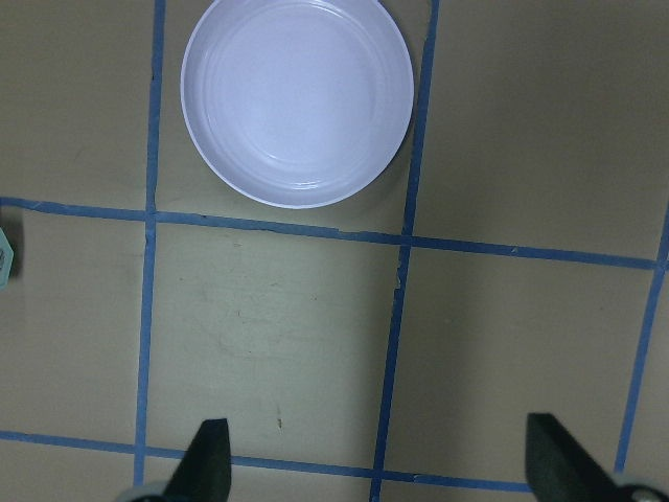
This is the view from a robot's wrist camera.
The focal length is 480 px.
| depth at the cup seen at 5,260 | 17.9 inches |
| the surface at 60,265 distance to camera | 18.4 inches |
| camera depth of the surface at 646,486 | 19.3 inches |
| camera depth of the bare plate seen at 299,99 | 17.3 inches |
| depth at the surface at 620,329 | 18.5 inches |
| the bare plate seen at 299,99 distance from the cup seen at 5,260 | 12.4 inches |
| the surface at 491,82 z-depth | 17.3 inches |
